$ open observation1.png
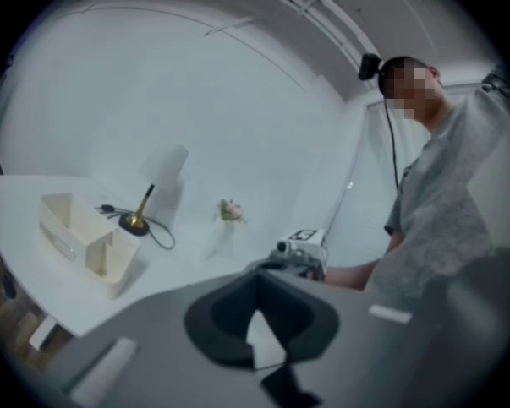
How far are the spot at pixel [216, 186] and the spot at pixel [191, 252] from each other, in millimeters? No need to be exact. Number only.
359
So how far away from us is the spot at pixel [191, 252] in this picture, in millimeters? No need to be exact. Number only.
534
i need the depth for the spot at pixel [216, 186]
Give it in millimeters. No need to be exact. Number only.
671
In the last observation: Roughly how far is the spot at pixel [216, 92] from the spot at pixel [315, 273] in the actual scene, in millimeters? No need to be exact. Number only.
949
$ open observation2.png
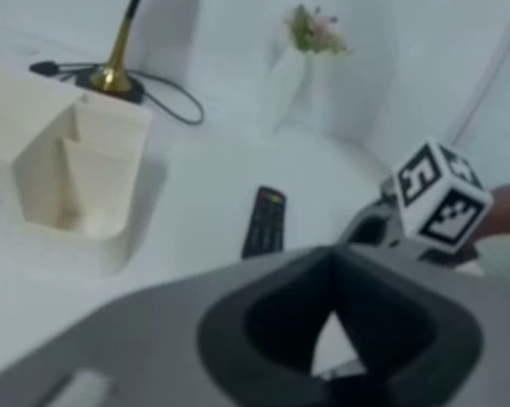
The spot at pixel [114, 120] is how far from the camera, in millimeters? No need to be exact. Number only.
201
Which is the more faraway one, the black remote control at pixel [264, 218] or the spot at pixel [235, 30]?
spot at pixel [235, 30]
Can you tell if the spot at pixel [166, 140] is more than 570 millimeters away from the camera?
no
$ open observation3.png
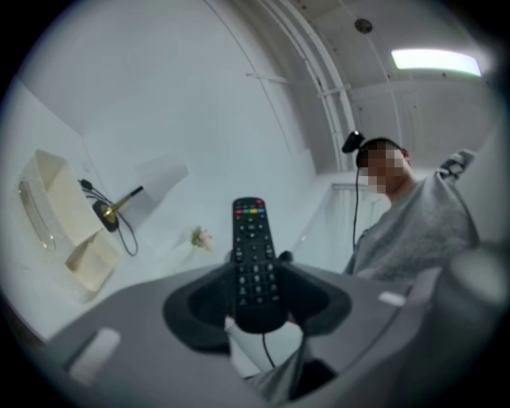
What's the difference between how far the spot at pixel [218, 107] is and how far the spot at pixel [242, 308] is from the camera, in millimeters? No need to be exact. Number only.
579
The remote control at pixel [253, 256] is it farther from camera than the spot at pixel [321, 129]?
no
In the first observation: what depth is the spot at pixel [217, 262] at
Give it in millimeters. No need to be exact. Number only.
584
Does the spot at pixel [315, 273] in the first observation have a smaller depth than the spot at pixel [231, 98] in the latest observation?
yes
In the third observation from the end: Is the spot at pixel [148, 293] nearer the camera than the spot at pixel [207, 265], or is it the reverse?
spot at pixel [148, 293]
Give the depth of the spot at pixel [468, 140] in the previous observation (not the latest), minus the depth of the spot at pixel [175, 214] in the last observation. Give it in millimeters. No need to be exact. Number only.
-138
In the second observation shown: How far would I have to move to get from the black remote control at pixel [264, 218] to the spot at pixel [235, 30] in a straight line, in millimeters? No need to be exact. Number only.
465
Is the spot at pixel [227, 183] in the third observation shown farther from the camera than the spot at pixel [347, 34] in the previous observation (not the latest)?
yes
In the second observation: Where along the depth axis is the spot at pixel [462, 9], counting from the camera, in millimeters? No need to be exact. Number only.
342
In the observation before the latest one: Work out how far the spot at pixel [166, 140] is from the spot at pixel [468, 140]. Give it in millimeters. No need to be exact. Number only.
702
